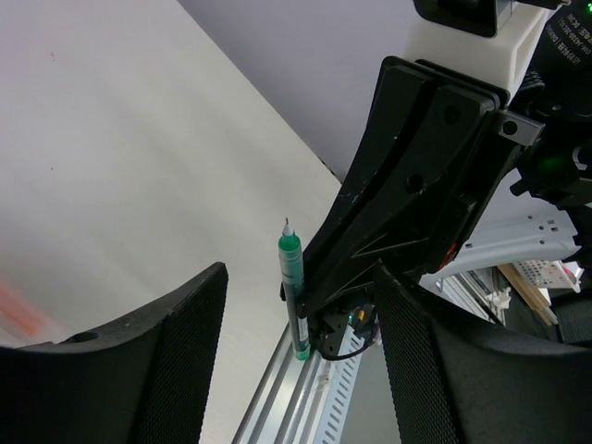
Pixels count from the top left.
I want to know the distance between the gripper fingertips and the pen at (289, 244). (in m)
Approximately 0.012 metres
